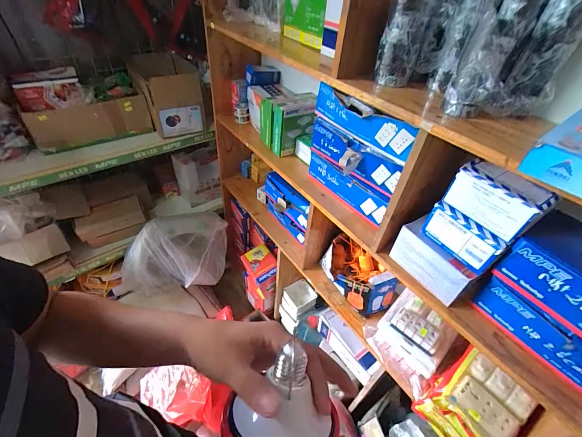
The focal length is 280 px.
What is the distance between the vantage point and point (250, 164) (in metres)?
1.201

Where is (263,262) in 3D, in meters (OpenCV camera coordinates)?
(-0.113, 0.182, 1.171)

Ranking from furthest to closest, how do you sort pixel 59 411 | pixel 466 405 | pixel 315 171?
pixel 315 171 → pixel 466 405 → pixel 59 411

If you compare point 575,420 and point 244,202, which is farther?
point 244,202

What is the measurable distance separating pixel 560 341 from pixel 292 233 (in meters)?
0.707

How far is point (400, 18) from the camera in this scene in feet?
1.435

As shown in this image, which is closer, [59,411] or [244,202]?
[59,411]

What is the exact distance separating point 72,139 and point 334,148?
0.879 metres

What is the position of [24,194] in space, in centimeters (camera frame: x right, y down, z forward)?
(-96.4, -8.7, 103.0)

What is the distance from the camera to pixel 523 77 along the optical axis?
1.352 feet

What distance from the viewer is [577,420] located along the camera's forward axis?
412mm

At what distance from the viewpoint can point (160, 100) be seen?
103.3cm

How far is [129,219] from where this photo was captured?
1.182 m

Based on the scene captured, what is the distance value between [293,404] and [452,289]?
0.399m

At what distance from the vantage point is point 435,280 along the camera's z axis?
1.721 feet

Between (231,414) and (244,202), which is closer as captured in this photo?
(231,414)

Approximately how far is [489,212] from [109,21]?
1.349 meters

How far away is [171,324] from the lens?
280mm

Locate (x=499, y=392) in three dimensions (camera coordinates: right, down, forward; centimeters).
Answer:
(39.9, 33.4, 54.5)

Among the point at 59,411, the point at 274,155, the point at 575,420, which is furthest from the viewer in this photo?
the point at 274,155

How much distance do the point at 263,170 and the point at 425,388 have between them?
90.6 cm

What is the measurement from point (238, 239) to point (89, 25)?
987 mm

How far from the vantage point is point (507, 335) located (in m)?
0.480
